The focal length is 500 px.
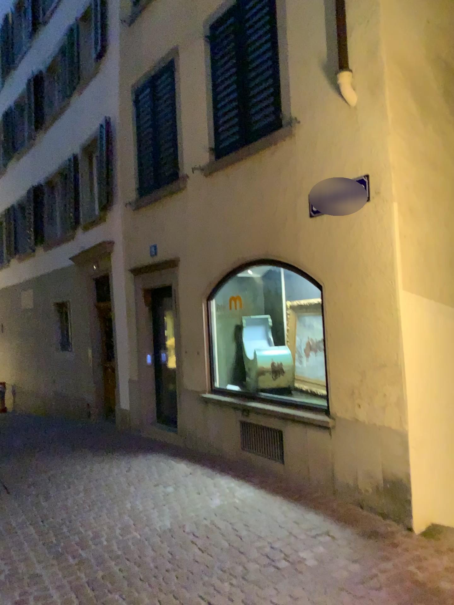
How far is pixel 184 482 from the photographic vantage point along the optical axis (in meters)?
4.95

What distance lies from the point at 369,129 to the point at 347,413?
2.24 metres

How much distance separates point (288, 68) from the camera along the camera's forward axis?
4.62 meters

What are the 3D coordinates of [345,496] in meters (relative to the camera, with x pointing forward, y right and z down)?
(4.04, 0.96, 1.62)

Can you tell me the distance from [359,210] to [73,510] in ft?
11.7

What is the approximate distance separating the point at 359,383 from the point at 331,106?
2290 mm

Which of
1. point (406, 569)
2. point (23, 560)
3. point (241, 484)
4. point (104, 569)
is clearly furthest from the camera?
point (241, 484)

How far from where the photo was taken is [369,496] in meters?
3.83

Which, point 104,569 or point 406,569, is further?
point 104,569

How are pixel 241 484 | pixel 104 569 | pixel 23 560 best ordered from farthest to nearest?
pixel 241 484, pixel 23 560, pixel 104 569

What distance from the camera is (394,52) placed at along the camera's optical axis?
12.8ft

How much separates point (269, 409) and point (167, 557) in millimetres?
1798

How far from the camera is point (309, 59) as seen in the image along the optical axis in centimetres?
439

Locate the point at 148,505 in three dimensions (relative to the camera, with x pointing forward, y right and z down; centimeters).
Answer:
(437, -67, 183)

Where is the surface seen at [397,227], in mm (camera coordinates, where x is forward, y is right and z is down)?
(3898, 1333, -537)

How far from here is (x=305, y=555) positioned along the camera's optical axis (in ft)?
10.7

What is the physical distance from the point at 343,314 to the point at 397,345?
1.86ft

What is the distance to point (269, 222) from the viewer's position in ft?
15.9

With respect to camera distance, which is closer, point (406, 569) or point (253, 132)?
point (406, 569)

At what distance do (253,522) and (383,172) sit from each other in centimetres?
283

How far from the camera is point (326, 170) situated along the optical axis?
4.23m

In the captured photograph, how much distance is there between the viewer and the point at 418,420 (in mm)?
3652

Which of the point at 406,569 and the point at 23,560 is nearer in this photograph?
the point at 406,569
